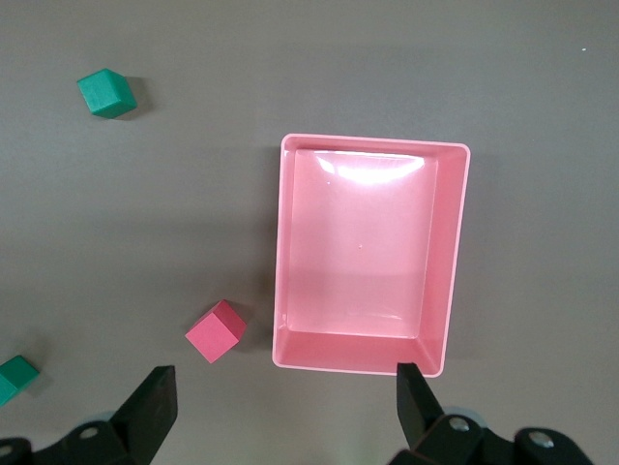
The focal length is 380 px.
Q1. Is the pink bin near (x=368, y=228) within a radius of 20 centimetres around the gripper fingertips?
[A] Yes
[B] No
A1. B

